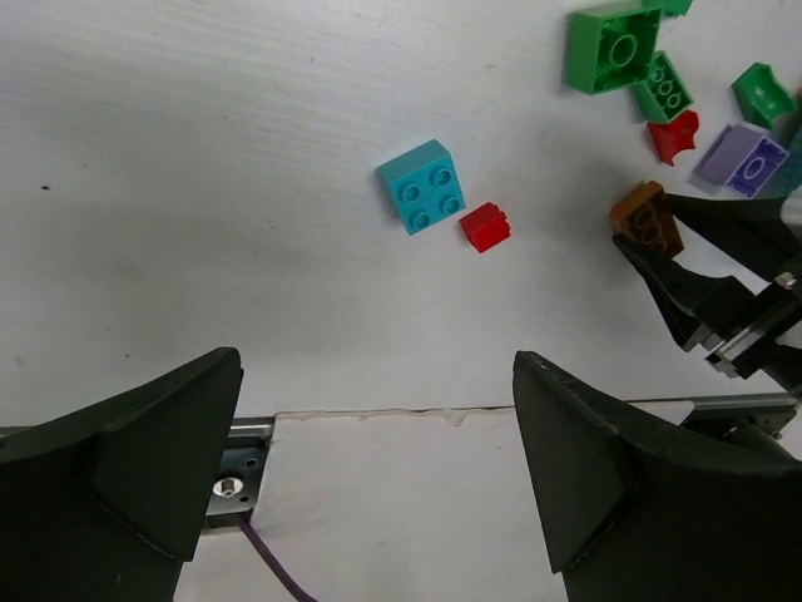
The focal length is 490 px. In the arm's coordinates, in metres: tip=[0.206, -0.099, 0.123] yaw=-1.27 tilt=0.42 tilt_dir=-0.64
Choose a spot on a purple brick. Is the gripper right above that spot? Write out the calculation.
Purple brick: at (747, 157)
Where the gripper would land: (301, 206)
Offset right in the image ≈ 0.247 m
Offset up in the image ≈ 0.005 m
Image right, in the arm's axes = (cos(yaw), sin(yaw)) = (cos(-1.27), sin(-1.27)) = (0.296, -0.955)
Image up, in the arm's axes = (-sin(yaw), cos(yaw)) = (0.955, 0.296)
Move = offset right · image right + offset up · image up = 0.247 · (0.296, -0.955) + 0.005 · (0.955, 0.296) = (0.078, -0.234) m
Target = tip + move = (0.206, -0.099) + (0.078, -0.234) = (0.284, -0.333) m
Length of the move = √(0.078² + (-0.234)²) = 0.247 m
Lined up (within 0.02 m)? 0.247 ≥ 0.02, so no
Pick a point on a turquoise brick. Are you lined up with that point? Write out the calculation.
Turquoise brick: at (421, 182)
Where the gripper would land: (301, 206)
Offset right in the image ≈ 0.052 m
Offset up in the image ≈ 0.013 m
Image right, in the arm's axes = (cos(yaw), sin(yaw)) = (cos(-1.27), sin(-1.27)) = (0.296, -0.955)
Image up, in the arm's axes = (-sin(yaw), cos(yaw)) = (0.955, 0.296)
Move = offset right · image right + offset up · image up = 0.052 · (0.296, -0.955) + 0.013 · (0.955, 0.296) = (0.028, -0.046) m
Target = tip + move = (0.206, -0.099) + (0.028, -0.046) = (0.234, -0.145) m
Length of the move = √(0.028² + (-0.046)²) = 0.054 m
Lined up (within 0.02 m)? 0.054 ≥ 0.02, so no
